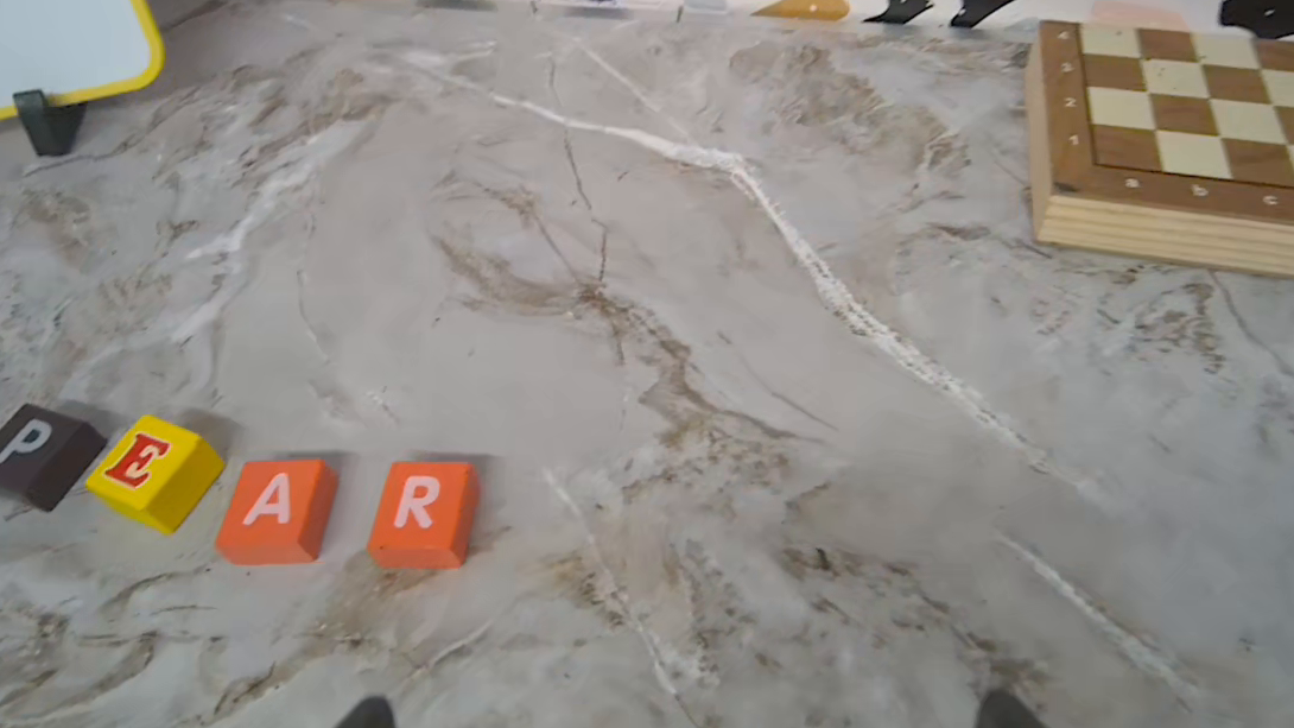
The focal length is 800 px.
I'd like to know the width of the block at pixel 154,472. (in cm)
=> 3.4 centimeters.
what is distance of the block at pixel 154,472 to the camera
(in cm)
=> 28.0 centimeters.
